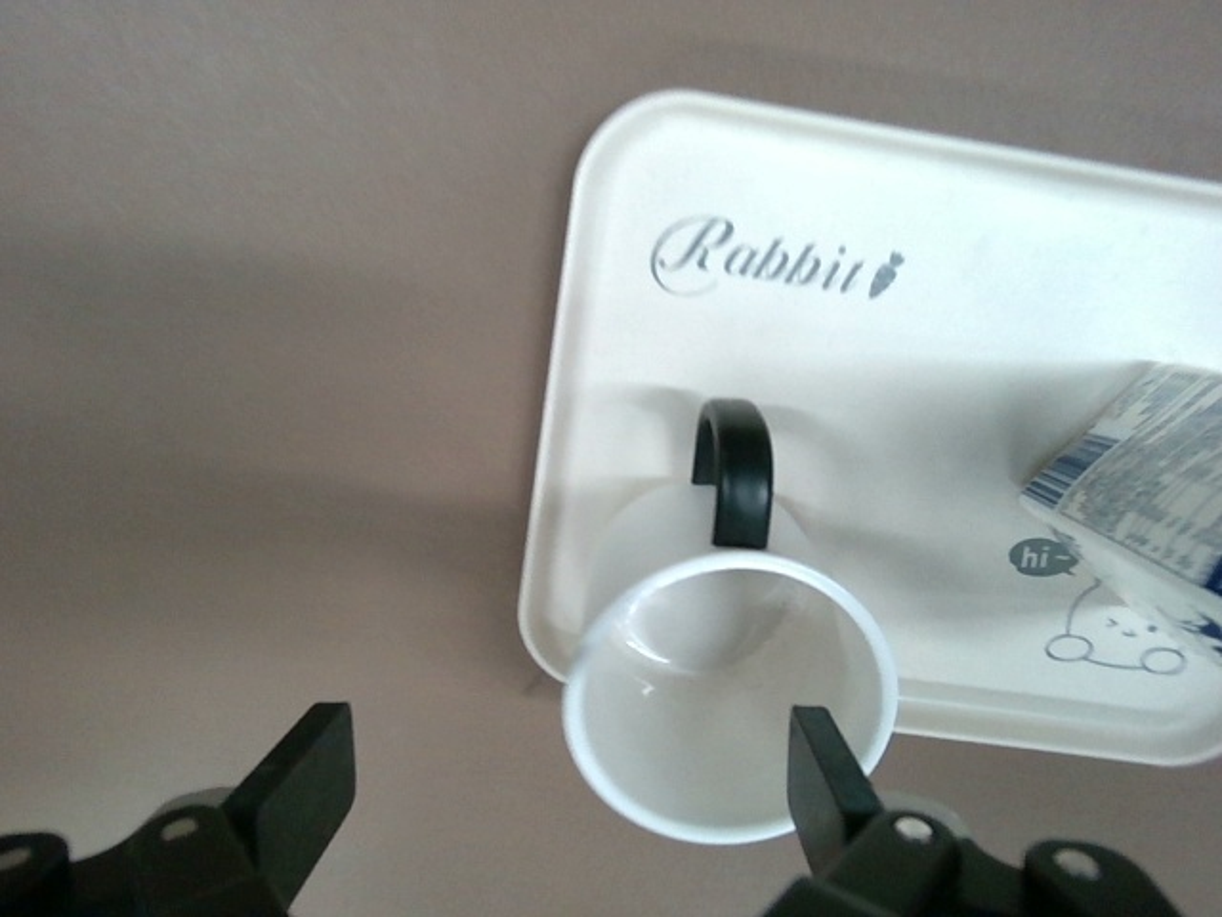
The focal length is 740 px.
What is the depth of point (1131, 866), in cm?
9.5
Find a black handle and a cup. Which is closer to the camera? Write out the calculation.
Black handle: pixel (732, 430), depth ≈ 21.1 cm
Cup: pixel (718, 629), depth ≈ 29.3 cm
Compare the depths: 21.1 < 29.3
Answer: black handle
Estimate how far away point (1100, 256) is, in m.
0.256
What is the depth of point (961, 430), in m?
0.273
